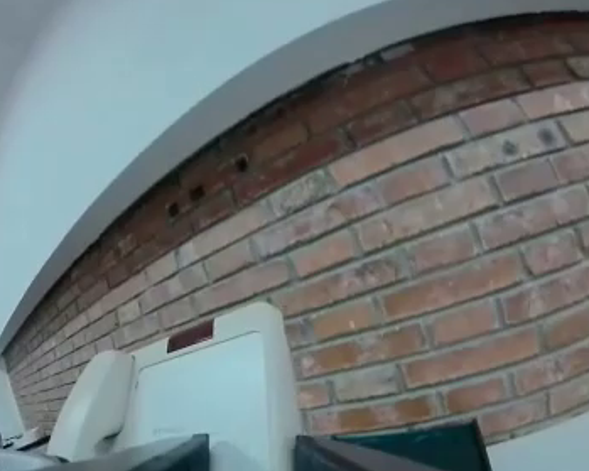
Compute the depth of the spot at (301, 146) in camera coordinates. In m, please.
0.503 meters
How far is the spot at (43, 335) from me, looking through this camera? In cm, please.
80.5 centimeters
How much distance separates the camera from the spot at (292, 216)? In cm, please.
48.5 centimeters
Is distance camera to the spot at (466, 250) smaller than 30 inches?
Yes
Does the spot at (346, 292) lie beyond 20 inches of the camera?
No
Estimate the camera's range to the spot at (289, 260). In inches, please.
18.6 inches
